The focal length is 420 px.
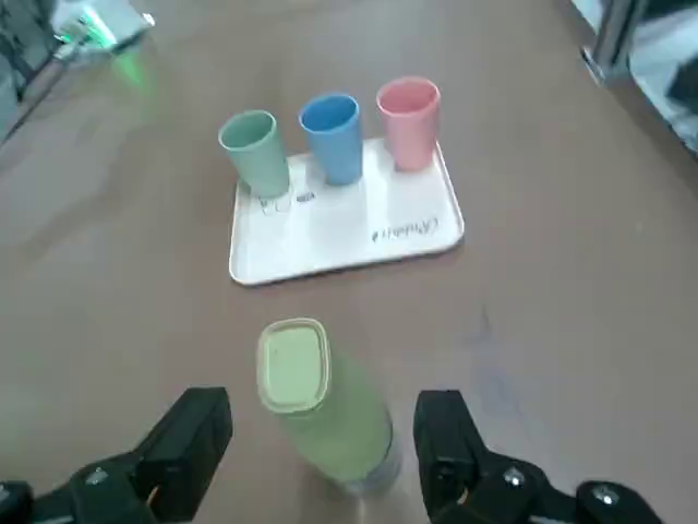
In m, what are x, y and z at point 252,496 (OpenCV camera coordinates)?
(-0.095, 0.219, 0.399)

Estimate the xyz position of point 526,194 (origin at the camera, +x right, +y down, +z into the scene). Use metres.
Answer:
(0.223, -0.092, 0.539)

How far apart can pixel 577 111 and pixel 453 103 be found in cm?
18.1

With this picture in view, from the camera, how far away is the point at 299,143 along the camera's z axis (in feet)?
2.253

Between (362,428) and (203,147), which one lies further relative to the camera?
(203,147)

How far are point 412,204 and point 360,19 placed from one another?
1.794ft

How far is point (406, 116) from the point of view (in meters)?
0.508

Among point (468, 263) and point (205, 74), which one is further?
point (205, 74)

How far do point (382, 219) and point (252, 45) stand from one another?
23.70 inches

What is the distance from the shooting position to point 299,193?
618 millimetres

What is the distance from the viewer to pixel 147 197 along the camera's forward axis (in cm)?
68.4

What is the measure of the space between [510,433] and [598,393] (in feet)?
0.299

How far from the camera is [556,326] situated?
43.6 centimetres

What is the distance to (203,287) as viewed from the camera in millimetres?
554

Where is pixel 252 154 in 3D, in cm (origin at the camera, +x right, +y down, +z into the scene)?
(-12.8, -14.4, 54.0)

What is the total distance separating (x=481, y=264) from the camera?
0.495m

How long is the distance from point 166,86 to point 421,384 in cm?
81.2

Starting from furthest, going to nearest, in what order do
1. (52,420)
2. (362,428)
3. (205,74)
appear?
(205,74)
(52,420)
(362,428)

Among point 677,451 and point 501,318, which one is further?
point 501,318

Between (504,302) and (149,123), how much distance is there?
72.8 cm

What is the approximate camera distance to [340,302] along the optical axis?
1.647ft

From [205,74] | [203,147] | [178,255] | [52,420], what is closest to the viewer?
[52,420]

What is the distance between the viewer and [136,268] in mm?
597
